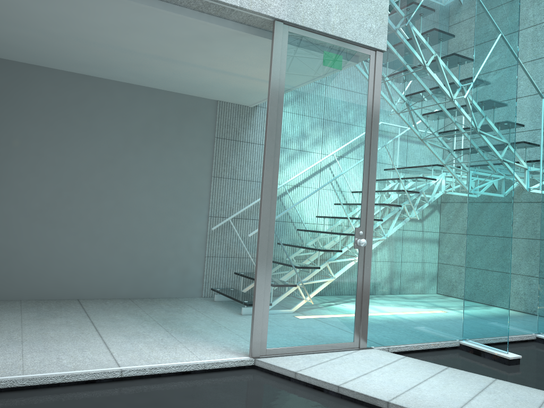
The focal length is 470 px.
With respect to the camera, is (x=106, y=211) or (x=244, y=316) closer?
(x=244, y=316)

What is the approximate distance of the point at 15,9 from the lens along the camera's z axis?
292 cm

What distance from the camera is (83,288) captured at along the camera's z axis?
4.18 m

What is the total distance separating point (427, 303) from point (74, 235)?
3.00 metres

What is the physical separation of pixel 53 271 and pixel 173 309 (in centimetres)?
110

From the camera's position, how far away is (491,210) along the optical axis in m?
3.49

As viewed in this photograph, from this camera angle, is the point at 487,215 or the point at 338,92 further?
the point at 487,215

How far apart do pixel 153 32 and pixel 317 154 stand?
4.47ft

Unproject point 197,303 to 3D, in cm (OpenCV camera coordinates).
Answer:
(-69, 107, 435)

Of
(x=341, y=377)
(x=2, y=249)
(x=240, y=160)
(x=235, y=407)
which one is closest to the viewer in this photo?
(x=235, y=407)

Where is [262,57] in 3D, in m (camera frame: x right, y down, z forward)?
(-0.07, -0.96, 3.47)

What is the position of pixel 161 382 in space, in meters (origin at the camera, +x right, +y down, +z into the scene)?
(-0.57, 1.00, 2.42)

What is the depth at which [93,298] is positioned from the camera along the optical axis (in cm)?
422

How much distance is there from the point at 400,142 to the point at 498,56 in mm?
1057

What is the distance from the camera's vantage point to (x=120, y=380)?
2420 millimetres

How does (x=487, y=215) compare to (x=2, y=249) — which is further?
(x=2, y=249)

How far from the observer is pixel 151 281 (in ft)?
14.7

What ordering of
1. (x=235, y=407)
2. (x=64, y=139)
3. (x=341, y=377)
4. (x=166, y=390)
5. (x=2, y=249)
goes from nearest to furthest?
(x=235, y=407), (x=166, y=390), (x=341, y=377), (x=2, y=249), (x=64, y=139)

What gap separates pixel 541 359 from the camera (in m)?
3.42

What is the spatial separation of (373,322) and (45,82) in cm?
334

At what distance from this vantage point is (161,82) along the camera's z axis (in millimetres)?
4309

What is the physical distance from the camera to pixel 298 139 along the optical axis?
9.73 ft

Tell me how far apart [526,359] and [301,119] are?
2.38 metres
